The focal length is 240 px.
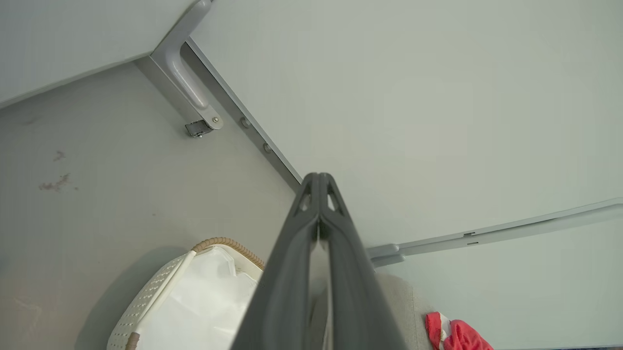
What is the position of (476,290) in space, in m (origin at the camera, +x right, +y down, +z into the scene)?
(0.693, 0.530, 0.971)

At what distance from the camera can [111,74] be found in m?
0.489

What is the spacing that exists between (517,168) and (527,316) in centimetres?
88.0

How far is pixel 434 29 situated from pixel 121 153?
67.9 cm

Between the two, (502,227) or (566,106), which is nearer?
(566,106)

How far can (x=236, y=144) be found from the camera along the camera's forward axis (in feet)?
2.379

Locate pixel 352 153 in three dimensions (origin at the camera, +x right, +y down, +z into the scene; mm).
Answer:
(118, -35, 706)

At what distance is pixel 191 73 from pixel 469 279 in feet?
4.106

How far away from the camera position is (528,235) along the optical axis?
74.7 cm

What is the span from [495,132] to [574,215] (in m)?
0.411

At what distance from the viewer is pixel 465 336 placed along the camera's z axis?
0.509m

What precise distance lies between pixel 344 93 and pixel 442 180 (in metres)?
0.389

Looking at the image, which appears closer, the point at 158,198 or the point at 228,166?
the point at 158,198

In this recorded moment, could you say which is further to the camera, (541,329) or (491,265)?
(541,329)

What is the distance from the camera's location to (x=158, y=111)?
554 mm

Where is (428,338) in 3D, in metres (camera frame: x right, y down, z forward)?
(0.262, 0.393, 0.521)

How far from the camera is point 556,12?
403mm

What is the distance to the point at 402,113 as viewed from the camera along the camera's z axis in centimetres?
60.0

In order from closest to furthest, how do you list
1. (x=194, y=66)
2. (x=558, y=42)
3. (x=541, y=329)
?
(x=558, y=42)
(x=194, y=66)
(x=541, y=329)

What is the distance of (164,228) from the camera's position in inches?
18.82

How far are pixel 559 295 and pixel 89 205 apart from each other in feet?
4.985

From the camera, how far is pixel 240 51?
59.1 cm

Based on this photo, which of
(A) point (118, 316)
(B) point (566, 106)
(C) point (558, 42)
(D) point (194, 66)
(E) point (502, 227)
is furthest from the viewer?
(E) point (502, 227)
